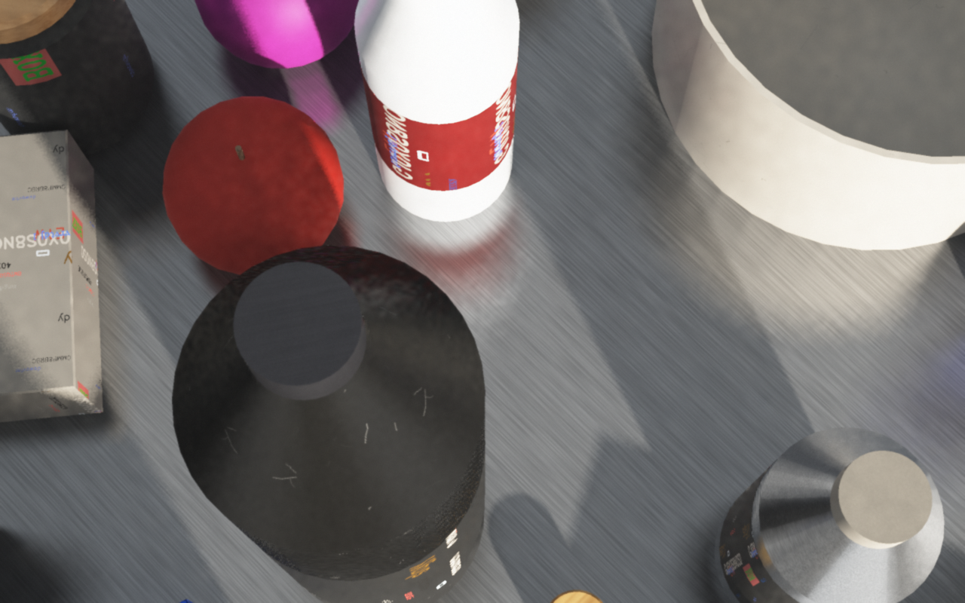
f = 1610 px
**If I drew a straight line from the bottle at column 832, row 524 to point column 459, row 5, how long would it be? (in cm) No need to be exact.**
21 cm.

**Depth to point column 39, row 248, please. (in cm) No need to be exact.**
65 cm.

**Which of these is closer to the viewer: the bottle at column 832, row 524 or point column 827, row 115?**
The bottle at column 832, row 524.

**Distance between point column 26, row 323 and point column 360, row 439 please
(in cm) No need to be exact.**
28 cm.

